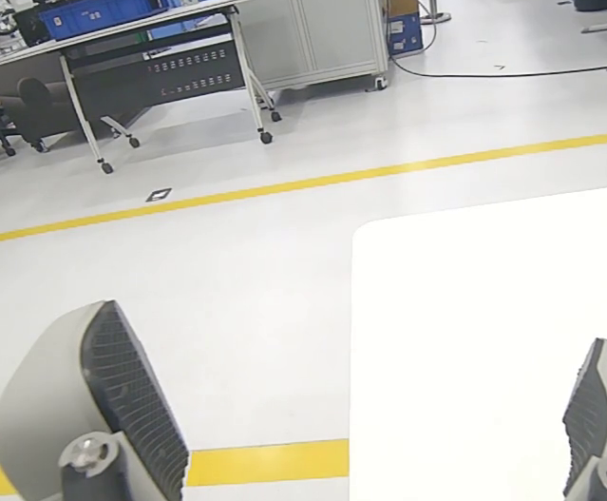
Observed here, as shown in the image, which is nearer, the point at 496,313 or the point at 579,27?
the point at 496,313

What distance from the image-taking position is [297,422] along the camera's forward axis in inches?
49.00

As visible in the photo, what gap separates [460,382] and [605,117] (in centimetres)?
243.4

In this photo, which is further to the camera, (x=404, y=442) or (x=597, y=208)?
(x=597, y=208)

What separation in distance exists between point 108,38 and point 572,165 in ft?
8.738

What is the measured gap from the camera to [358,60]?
3.237m

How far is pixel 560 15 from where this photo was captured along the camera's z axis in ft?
12.312

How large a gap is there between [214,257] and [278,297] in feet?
1.568

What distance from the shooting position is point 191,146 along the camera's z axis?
3.243 meters

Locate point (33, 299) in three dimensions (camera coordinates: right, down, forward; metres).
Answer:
(-1.230, 0.230, 2.212)

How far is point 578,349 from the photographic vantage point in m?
0.315

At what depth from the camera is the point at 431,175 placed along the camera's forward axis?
7.006 feet

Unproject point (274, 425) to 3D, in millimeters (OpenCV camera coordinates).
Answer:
(-88, 496, 1263)

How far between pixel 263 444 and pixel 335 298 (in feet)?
1.923

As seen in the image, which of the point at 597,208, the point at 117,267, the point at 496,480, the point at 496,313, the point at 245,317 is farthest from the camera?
the point at 117,267

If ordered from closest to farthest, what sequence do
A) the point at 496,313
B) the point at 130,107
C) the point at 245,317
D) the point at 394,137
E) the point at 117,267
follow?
the point at 496,313 → the point at 245,317 → the point at 117,267 → the point at 394,137 → the point at 130,107

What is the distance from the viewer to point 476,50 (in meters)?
3.506

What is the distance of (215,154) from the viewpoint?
3.035 metres

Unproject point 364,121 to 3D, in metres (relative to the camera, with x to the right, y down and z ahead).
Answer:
(0.374, -0.780, 2.871)

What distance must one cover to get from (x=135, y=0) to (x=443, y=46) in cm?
228.3

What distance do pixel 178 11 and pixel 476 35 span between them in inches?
94.71

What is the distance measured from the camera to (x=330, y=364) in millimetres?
1381

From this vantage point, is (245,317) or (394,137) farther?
(394,137)
